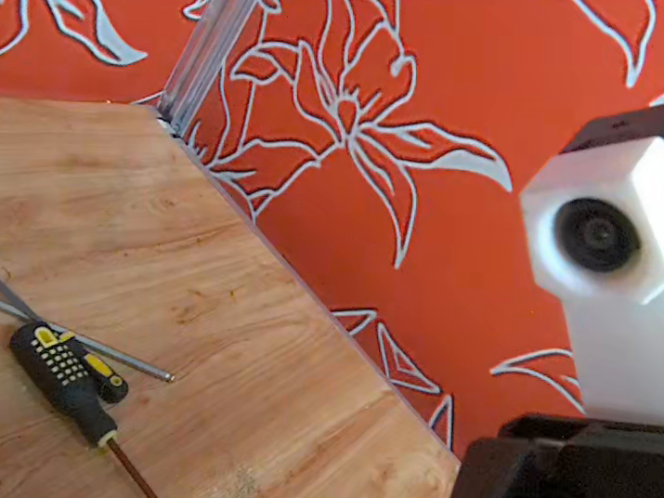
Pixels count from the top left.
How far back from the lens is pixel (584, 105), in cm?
61.3 cm
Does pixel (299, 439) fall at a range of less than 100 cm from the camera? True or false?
true
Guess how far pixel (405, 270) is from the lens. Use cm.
74.9 cm
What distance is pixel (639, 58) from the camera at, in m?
0.580 m
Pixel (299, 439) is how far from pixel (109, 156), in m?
0.350 m
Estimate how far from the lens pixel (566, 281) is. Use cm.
14.8 cm
